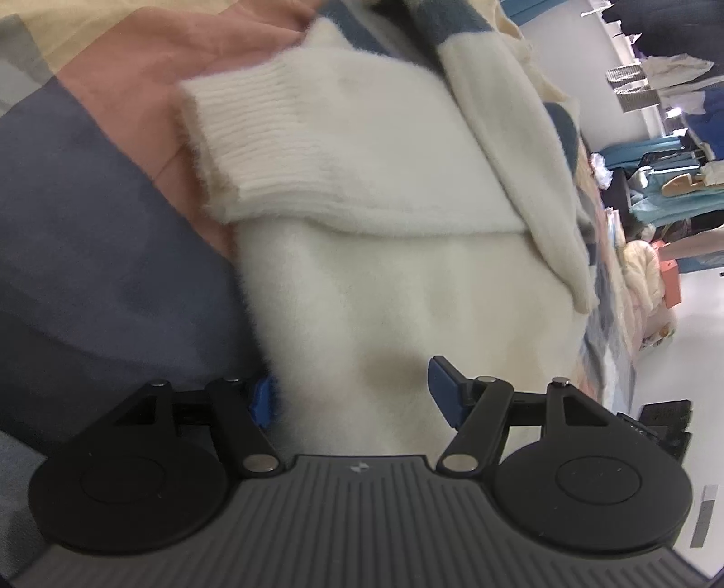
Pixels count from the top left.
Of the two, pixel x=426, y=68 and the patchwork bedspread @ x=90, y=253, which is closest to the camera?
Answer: The patchwork bedspread @ x=90, y=253
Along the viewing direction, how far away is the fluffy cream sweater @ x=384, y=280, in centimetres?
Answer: 16.7 cm
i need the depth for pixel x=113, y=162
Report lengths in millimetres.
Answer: 99 mm
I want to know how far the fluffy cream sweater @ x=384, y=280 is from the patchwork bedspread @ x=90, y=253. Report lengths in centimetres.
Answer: 13.2 cm
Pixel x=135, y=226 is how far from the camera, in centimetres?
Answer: 10.4 cm
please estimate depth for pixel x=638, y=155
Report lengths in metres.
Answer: 1.611 m
